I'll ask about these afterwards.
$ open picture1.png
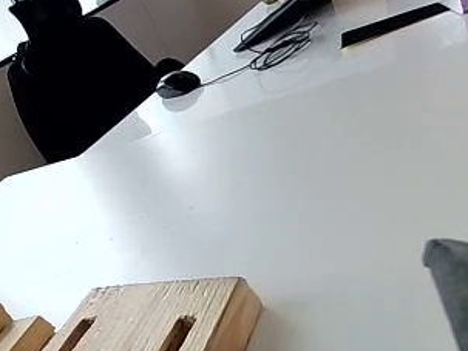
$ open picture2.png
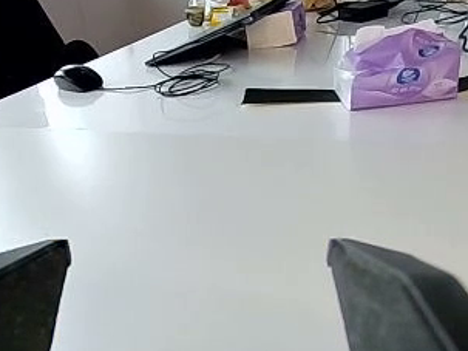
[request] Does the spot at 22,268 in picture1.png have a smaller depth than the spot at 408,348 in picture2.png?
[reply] No
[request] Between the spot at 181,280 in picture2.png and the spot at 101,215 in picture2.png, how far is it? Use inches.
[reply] 5.1 in
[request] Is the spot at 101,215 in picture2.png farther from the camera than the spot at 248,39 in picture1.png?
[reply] No
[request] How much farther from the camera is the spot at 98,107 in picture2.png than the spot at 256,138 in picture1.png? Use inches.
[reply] 8.0 in
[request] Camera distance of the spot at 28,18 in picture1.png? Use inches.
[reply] 60.5 in
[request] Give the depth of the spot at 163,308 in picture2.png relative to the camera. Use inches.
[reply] 11.6 in
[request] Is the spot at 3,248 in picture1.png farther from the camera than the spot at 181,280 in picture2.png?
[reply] Yes
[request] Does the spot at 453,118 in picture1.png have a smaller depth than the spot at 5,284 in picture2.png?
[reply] No
